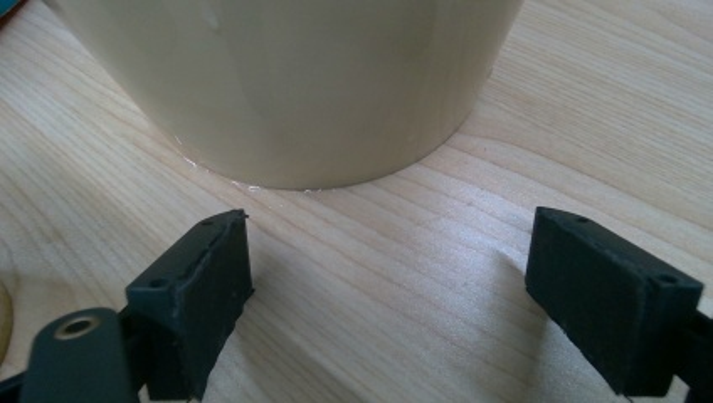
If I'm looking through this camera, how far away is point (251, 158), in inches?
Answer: 4 inches
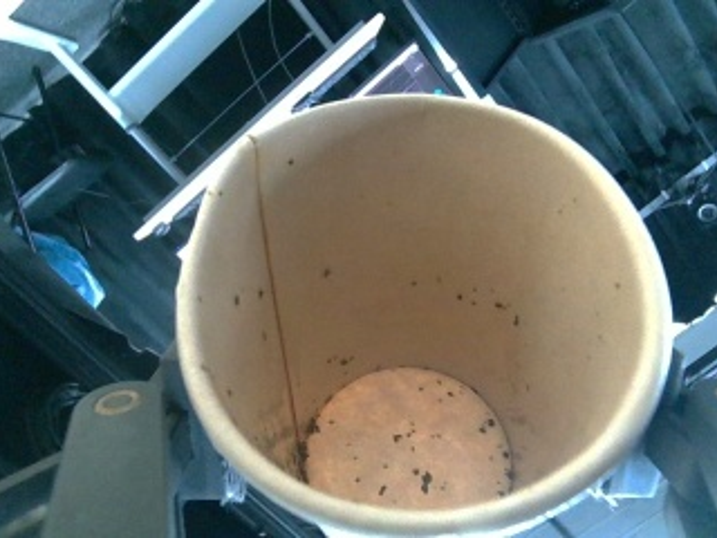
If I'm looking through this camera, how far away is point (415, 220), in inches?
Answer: 5 inches
